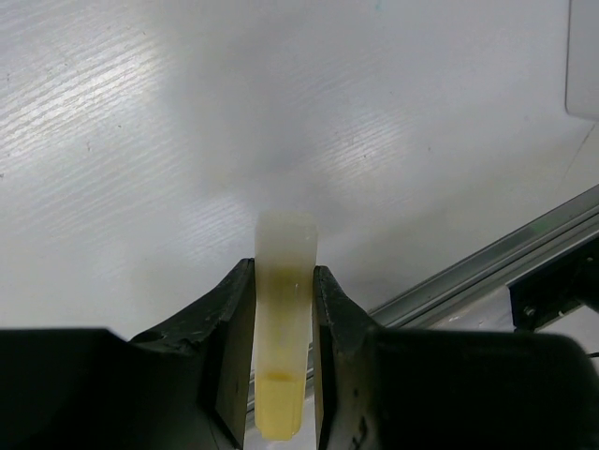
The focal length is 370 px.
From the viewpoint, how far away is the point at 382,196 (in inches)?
12.66

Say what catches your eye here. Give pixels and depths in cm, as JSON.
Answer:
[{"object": "pale yellow marker", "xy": [281, 328], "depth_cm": 15.0}]

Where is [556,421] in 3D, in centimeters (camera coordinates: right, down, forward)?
(2.1, 1.5, 2.9)

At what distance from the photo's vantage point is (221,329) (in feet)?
0.27

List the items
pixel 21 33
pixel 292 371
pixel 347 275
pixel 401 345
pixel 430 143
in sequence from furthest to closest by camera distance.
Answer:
pixel 347 275, pixel 430 143, pixel 21 33, pixel 292 371, pixel 401 345

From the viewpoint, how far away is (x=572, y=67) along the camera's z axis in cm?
31.3

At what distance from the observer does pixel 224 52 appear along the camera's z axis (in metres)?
0.24

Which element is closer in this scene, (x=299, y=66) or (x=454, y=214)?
(x=299, y=66)

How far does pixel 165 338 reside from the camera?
70 mm

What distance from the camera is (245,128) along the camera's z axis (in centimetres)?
26.2

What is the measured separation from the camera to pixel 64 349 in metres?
0.03

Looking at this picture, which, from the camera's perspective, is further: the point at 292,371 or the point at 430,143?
the point at 430,143

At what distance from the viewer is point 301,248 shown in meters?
0.14

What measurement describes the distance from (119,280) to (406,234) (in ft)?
0.83

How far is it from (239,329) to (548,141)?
375 millimetres

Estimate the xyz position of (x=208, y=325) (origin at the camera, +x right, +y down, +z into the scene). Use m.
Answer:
(-0.020, 0.021, 0.081)

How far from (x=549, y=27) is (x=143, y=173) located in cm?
34.0

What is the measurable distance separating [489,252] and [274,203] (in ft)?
0.82
